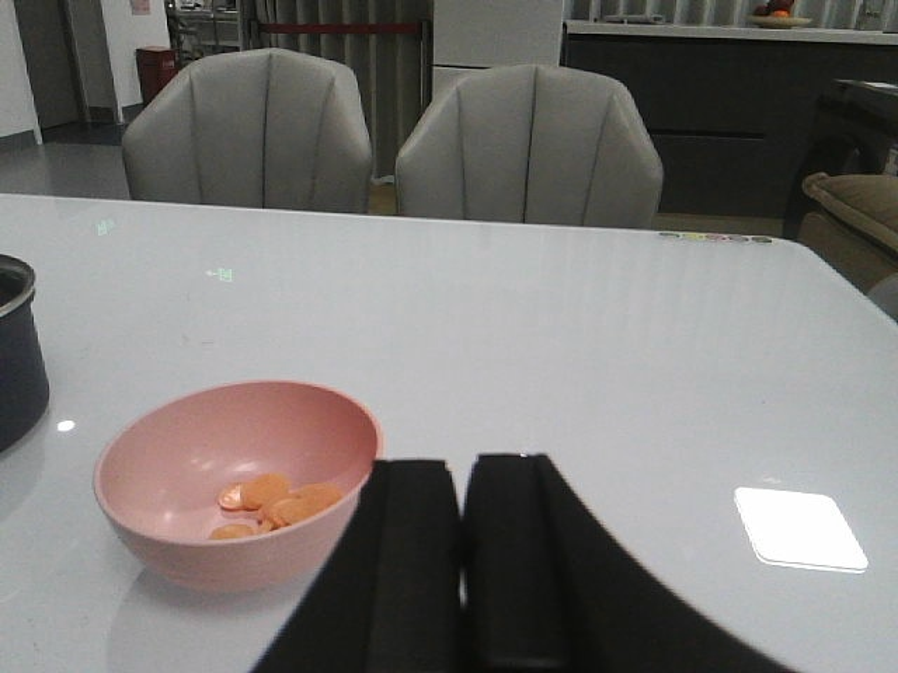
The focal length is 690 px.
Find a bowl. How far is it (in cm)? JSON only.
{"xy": [160, 476], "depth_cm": 36.2}
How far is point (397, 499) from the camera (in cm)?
10.4
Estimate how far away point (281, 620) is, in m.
0.32
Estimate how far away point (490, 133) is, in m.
1.30
